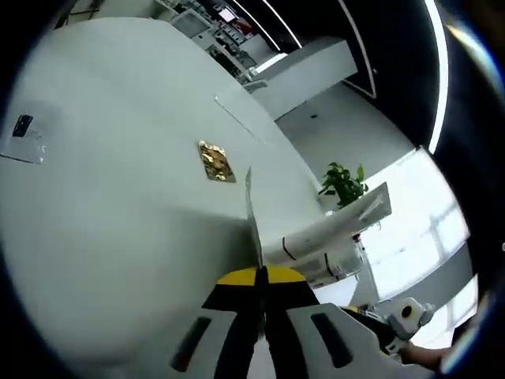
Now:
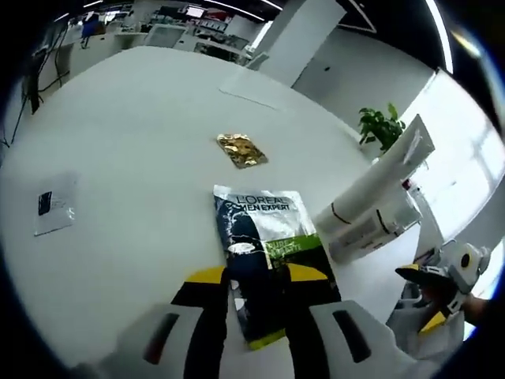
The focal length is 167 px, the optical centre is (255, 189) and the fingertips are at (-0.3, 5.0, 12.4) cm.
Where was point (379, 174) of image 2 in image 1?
[334, 223]
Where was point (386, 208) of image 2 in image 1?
[333, 254]
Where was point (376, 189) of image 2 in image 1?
[328, 234]
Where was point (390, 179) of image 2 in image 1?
[342, 230]
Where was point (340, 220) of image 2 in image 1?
[287, 255]
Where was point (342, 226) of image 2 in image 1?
[288, 260]
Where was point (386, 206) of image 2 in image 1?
[334, 252]
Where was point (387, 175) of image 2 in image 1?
[341, 226]
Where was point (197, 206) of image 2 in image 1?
[162, 203]
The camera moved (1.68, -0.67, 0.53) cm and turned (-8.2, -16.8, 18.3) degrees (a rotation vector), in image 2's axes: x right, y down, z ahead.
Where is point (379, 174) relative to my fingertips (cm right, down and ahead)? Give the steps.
In image 1: (334, 223)
Lens distortion: too large to triangulate
Depth ~ 14.3 cm
Right of the camera ~ 13.4 cm
Down from the camera ~ -1.6 cm
Offset = (right, down, depth) - fingertips = (13.4, -1.6, 14.3) - (-0.3, 5.0, 12.4) = (13.7, -6.6, 1.9) cm
Between the fingers? no
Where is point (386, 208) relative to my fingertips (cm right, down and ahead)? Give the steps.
In image 1: (333, 254)
Lens distortion: too large to triangulate
Depth ~ 13.7 cm
Right of the camera ~ 13.9 cm
Down from the camera ~ 2.1 cm
Offset = (right, down, depth) - fingertips = (13.9, 2.1, 13.7) - (-0.3, 5.0, 12.4) = (14.2, -2.9, 1.3) cm
Between the fingers? no
